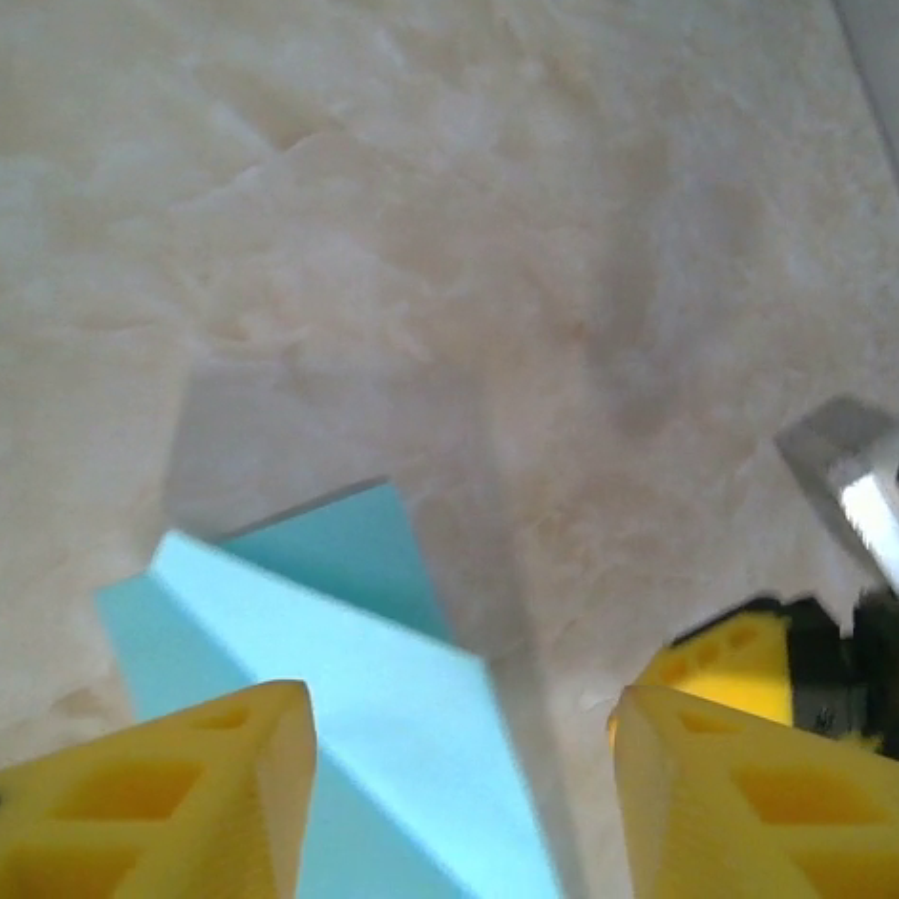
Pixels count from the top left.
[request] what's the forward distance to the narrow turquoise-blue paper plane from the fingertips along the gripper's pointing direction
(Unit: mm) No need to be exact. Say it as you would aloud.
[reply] one hundred eighteen millimetres
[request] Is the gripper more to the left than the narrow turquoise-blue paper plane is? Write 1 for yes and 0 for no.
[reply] 0
